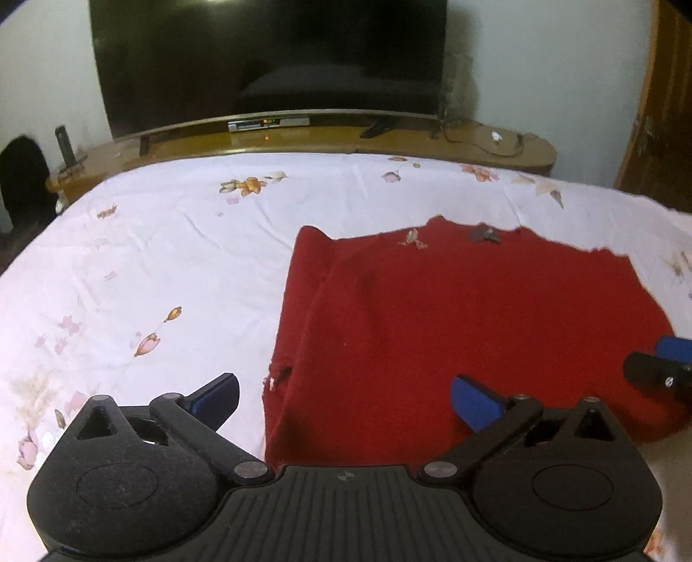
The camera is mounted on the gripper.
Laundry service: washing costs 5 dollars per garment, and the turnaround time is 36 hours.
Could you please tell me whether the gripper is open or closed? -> It is open.
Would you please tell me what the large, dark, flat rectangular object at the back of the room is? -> It is a flat-screen television.
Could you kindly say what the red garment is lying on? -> The red garment is lying on a white sheet with a floral pattern.
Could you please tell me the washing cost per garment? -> 5 dollars
At what distance from the camera does the surface at (473, 528) appear in inches? -> ~1.7 inches
Please report the distance between the lens and the red garment at pixel (467, 329). Give it in inches. -> ~9.9 inches
